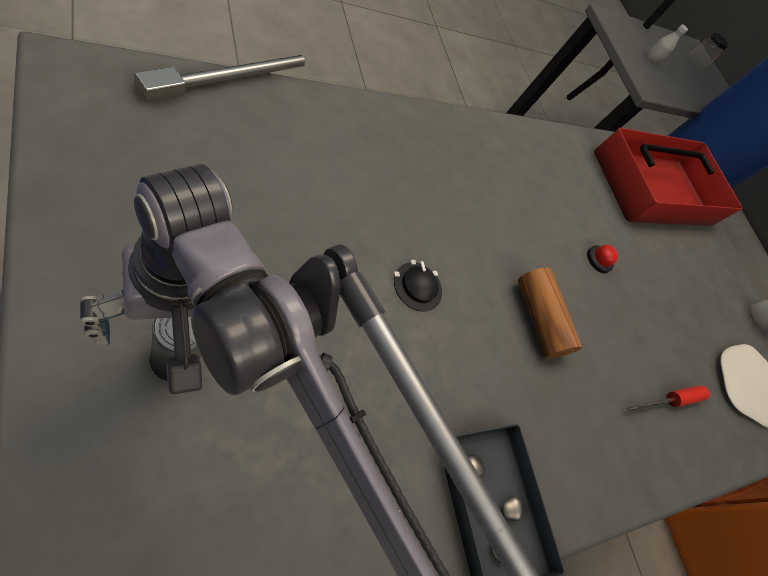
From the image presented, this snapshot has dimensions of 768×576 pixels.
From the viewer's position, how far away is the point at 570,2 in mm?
3819

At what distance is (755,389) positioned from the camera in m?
1.132

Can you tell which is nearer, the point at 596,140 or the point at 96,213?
the point at 96,213

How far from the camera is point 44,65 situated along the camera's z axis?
76.9 cm

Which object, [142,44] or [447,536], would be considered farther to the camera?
[142,44]

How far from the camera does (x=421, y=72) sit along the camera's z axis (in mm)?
2629

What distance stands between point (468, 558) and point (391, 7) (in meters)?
2.854

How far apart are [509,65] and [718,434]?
2599 mm

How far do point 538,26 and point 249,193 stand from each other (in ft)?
10.947

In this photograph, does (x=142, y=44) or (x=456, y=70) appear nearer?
(x=142, y=44)

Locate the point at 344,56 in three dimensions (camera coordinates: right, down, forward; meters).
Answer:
(-0.193, -1.133, 2.424)

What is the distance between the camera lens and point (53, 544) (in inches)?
20.78

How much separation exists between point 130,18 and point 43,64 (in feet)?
4.903

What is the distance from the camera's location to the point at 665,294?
118.4 cm

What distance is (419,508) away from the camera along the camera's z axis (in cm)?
70.9

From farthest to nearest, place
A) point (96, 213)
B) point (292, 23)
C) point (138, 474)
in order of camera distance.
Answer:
point (292, 23) → point (96, 213) → point (138, 474)

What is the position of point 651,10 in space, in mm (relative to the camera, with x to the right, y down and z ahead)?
(2171, -2252, 4021)

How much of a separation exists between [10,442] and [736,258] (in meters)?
1.667

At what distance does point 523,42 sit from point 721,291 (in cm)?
252.2

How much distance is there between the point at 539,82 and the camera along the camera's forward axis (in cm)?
242.5

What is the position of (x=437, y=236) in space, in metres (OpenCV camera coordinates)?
(0.103, -0.099, 0.957)

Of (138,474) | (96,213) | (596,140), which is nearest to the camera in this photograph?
(138,474)

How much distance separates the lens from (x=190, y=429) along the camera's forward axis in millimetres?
631
